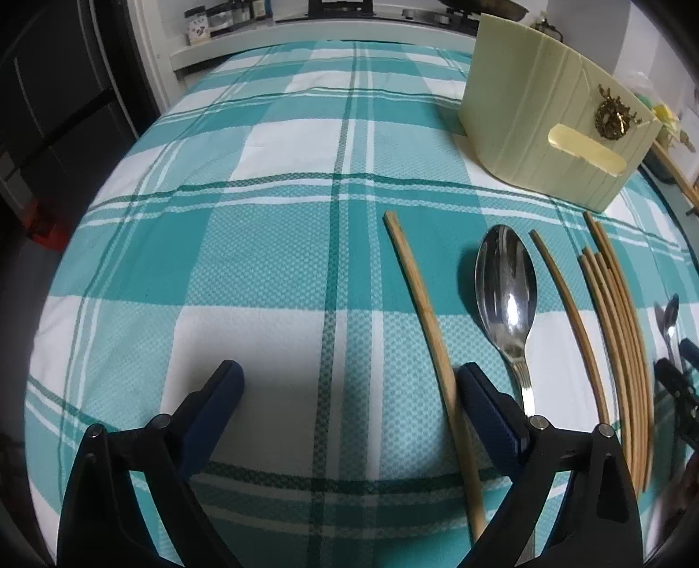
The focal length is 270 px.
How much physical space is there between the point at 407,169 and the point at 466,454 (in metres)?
0.172

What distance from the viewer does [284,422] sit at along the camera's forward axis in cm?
9.9

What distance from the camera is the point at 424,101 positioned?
238 mm

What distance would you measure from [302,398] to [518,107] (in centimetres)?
20.9

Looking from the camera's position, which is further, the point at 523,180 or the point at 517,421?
the point at 523,180

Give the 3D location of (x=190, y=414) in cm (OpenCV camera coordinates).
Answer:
(-5.0, 4.1, 6.8)

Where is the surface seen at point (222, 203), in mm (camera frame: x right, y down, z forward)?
(-82, -53, 158)

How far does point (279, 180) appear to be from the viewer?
0.167 meters

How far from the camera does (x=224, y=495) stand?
80 millimetres

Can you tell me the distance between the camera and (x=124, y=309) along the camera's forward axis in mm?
120

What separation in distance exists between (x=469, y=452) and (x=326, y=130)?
0.234 meters

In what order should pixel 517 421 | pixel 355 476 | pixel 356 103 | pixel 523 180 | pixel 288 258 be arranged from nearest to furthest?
1. pixel 517 421
2. pixel 355 476
3. pixel 288 258
4. pixel 523 180
5. pixel 356 103

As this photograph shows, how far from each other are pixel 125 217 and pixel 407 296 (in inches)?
8.46

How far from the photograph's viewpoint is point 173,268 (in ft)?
0.439

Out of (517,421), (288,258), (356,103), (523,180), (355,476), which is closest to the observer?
(517,421)

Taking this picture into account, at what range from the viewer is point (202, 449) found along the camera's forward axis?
67 millimetres

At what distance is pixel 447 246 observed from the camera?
14.2cm

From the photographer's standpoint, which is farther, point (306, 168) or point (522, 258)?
point (306, 168)

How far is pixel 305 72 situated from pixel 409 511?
444 mm

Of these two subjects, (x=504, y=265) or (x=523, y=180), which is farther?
(x=523, y=180)

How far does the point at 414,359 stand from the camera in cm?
11.2

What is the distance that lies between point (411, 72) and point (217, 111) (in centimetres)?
26.6

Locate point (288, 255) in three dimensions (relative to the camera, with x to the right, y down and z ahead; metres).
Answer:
(-0.031, -0.015, 0.138)
